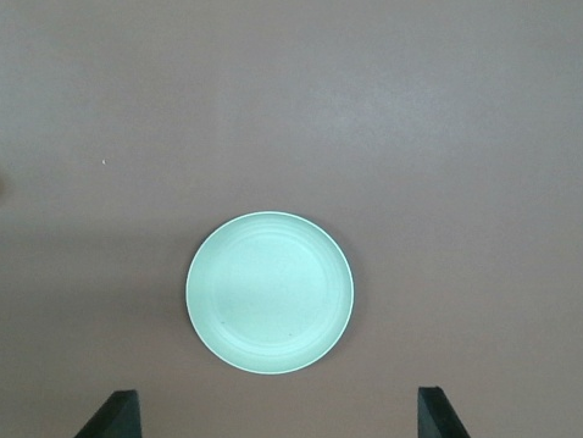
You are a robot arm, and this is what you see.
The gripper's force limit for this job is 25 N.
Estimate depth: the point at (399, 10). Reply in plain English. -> It's 605 mm away.
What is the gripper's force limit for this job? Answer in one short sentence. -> The force limit is 25 N.
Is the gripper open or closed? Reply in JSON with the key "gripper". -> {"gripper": "open"}
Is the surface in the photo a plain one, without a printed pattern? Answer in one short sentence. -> Yes, the surface is plain.
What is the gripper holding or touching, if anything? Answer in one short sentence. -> The gripper isn't holding or touching anything.
